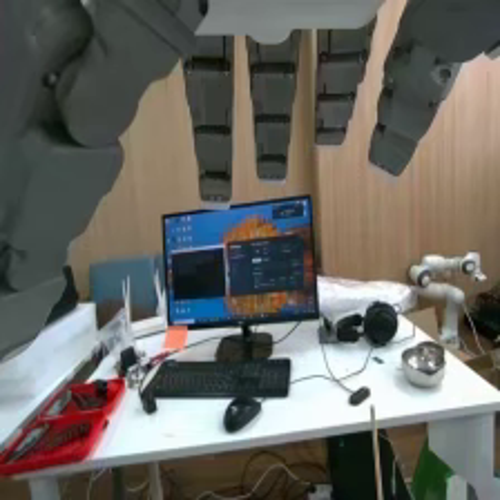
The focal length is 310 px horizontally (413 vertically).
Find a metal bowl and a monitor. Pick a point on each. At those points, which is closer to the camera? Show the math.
Metal bowl: pixel (425, 364), depth ≈ 80.7 cm
Monitor: pixel (244, 266), depth ≈ 108.7 cm
Compare the depths: 80.7 < 108.7
Closer: metal bowl
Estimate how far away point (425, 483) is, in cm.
121.0
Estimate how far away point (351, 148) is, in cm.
258.0
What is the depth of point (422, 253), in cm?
271.5
